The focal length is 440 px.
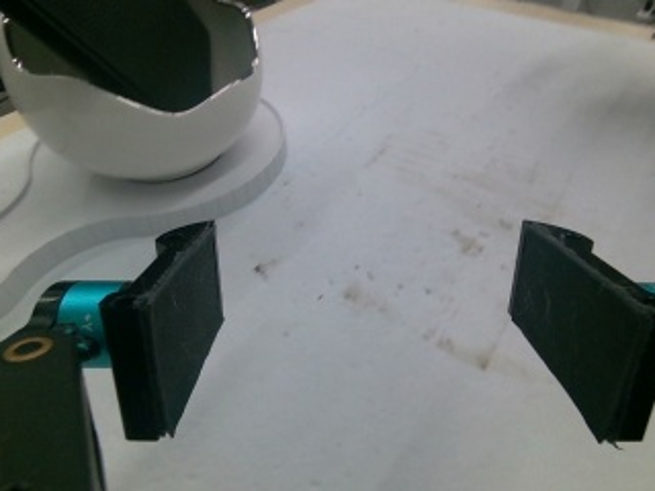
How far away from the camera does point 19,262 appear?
0.714 feet

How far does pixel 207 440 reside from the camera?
16.6cm

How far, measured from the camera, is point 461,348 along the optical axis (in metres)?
0.199

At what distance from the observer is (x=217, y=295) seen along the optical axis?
112 mm

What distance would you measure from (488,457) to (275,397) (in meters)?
0.084

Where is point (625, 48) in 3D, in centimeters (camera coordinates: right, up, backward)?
(34.0, 22.5, -50.1)

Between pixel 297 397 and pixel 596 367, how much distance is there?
12.4 cm

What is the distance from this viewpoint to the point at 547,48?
491 millimetres

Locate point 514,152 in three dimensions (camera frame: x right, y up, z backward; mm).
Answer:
(138, 69, -327)

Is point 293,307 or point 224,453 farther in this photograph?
point 293,307

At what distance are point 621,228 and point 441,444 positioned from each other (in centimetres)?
18.6

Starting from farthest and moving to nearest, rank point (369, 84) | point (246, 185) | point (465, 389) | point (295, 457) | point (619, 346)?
point (369, 84) → point (246, 185) → point (465, 389) → point (295, 457) → point (619, 346)

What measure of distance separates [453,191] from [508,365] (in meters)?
0.129

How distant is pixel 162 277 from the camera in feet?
0.258

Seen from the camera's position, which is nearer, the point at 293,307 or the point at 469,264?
the point at 293,307

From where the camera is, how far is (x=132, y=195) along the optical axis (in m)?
0.258

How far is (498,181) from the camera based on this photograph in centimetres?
29.9

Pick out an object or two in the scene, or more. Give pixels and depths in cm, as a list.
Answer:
- white bowl stand (129, 123): 21.1 cm
